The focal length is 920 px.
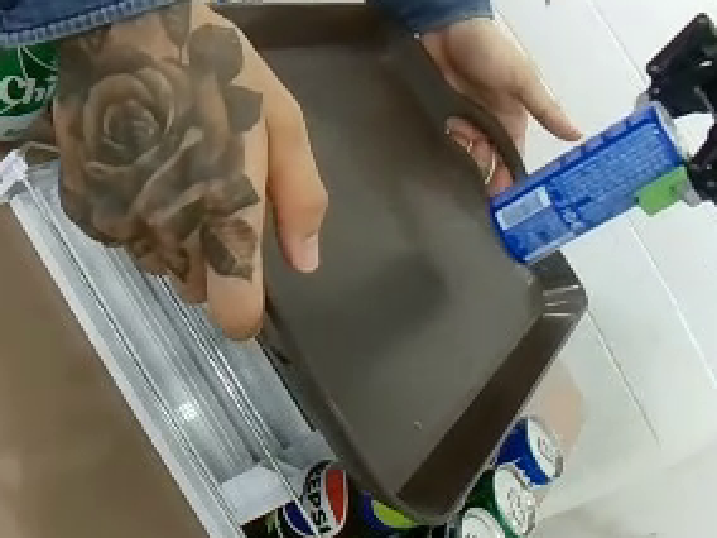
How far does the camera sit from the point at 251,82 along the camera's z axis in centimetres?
37.0

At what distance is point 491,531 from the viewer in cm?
51.4

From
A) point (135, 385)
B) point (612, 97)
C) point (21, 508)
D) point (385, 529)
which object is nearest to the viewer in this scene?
point (21, 508)

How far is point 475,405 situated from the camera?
582 mm

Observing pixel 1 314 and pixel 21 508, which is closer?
pixel 21 508

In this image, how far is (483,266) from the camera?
685 mm

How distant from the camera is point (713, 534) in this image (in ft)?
6.305

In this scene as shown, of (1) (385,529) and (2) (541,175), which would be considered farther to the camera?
(2) (541,175)

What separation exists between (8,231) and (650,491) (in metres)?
1.761

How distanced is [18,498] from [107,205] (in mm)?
187

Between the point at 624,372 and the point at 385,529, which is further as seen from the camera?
the point at 624,372

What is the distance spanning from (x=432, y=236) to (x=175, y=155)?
314mm

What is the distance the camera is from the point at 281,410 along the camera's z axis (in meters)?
0.638

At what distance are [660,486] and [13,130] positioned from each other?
176.5 cm

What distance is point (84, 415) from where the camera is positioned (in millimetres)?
513

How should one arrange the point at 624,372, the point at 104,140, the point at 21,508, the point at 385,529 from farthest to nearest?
1. the point at 624,372
2. the point at 385,529
3. the point at 21,508
4. the point at 104,140

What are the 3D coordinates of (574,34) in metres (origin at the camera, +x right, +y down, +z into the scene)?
(0.438, -0.466, 1.764)

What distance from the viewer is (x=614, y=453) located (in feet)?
6.520

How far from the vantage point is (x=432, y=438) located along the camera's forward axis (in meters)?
0.528

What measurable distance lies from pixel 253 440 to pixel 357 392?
151mm

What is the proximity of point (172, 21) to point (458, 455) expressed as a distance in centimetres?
30.1

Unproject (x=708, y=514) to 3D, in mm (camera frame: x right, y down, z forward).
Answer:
(799, 532, 1916)

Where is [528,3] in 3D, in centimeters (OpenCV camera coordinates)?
(35.3, -53.2, 178.6)
